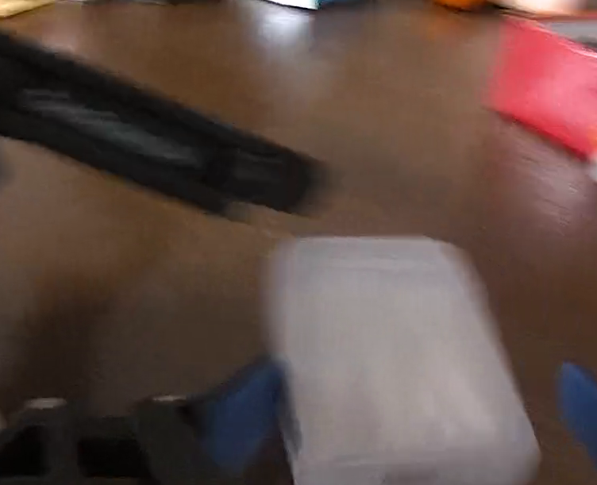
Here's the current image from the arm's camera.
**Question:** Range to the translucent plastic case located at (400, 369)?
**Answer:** 129 millimetres

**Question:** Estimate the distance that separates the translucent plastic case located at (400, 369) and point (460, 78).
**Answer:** 361 millimetres

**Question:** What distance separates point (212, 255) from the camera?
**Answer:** 245 millimetres

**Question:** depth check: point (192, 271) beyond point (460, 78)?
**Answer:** no

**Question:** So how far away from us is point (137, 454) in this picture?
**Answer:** 83 millimetres

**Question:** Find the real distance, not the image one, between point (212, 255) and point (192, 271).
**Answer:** 13 millimetres

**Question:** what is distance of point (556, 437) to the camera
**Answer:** 179 millimetres

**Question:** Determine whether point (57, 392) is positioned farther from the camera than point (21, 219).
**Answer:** no

